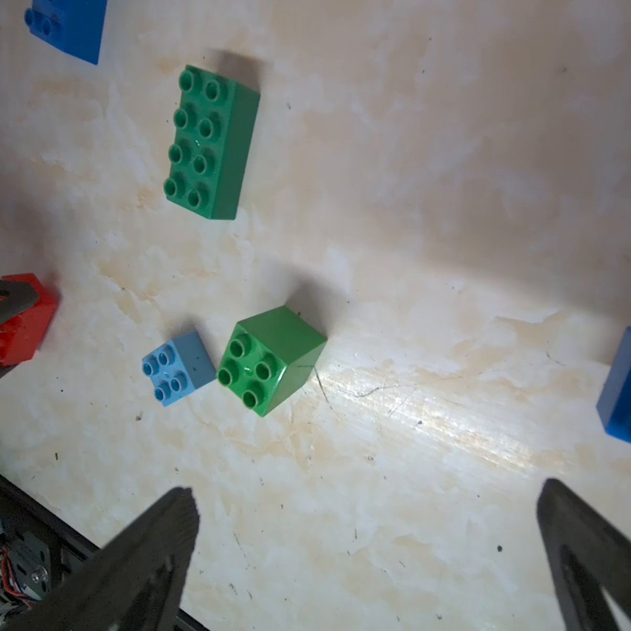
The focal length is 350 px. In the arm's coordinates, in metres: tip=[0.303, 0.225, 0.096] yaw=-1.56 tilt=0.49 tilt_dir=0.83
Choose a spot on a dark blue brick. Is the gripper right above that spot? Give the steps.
Dark blue brick: at (64, 22)
Going straight down, the gripper lands at: (433, 392)
Offset right in the image ≈ -0.206 m
Offset up in the image ≈ 0.181 m
Image right, in the arm's axes = (cos(yaw), sin(yaw)) = (cos(-1.56), sin(-1.56)) = (0.011, -1.000)
Image up, in the arm's axes = (-sin(yaw), cos(yaw)) = (1.000, 0.011)
Move = offset right × image right + offset up × image up = -0.206 × (0.011, -1.000) + 0.181 × (1.000, 0.011) = (0.179, 0.208) m
Target = tip + move = (0.303, 0.225) + (0.179, 0.208) = (0.482, 0.433) m
Distance to move = √(0.179² + 0.208²) = 0.274 m
Lined up (within 0.02 m)? 0.274 ≥ 0.02, so no
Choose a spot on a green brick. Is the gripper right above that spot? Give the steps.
Green brick: at (218, 106)
Going straight down, the gripper lands at: (433, 392)
Offset right in the image ≈ -0.104 m
Offset up in the image ≈ 0.129 m
Image right, in the arm's axes = (cos(yaw), sin(yaw)) = (cos(-1.56), sin(-1.56)) = (0.011, -1.000)
Image up, in the arm's axes = (-sin(yaw), cos(yaw)) = (1.000, 0.011)
Move = offset right × image right + offset up × image up = -0.104 × (0.011, -1.000) + 0.129 × (1.000, 0.011) = (0.128, 0.105) m
Target = tip + move = (0.303, 0.225) + (0.128, 0.105) = (0.431, 0.330) m
Distance to move = √(0.128² + 0.105²) = 0.166 m
Lined up (within 0.02 m)? 0.166 ≥ 0.02, so no
